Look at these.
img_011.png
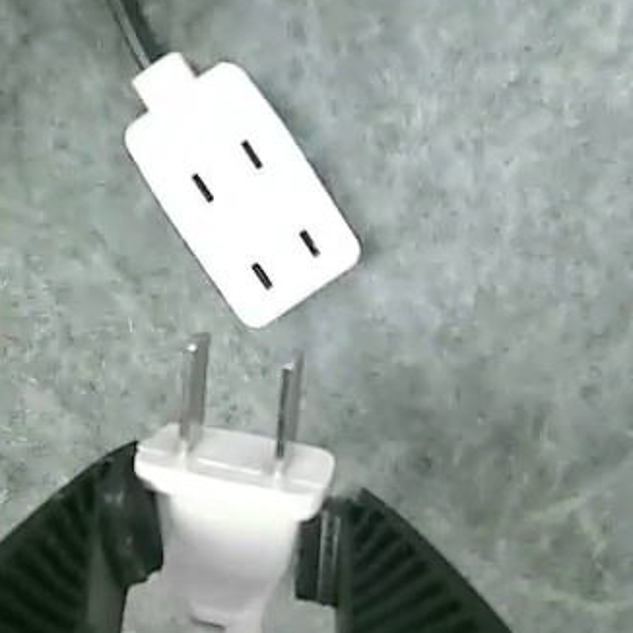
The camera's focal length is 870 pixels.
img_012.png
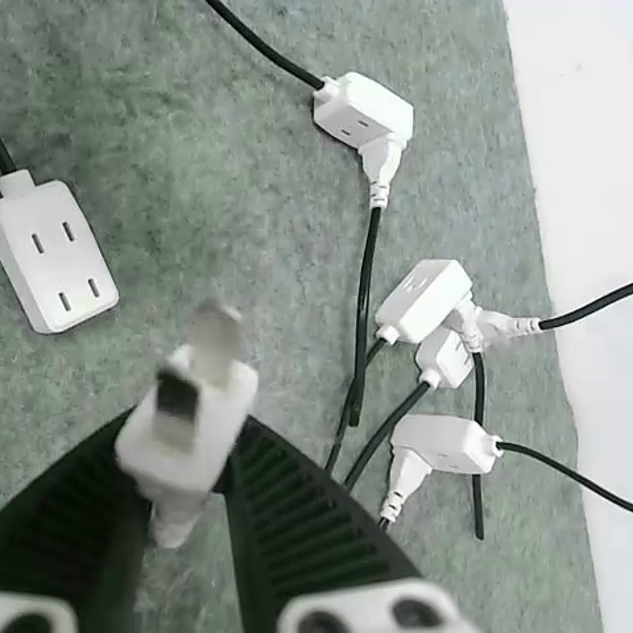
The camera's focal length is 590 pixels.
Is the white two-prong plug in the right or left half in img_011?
left
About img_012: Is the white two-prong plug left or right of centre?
left
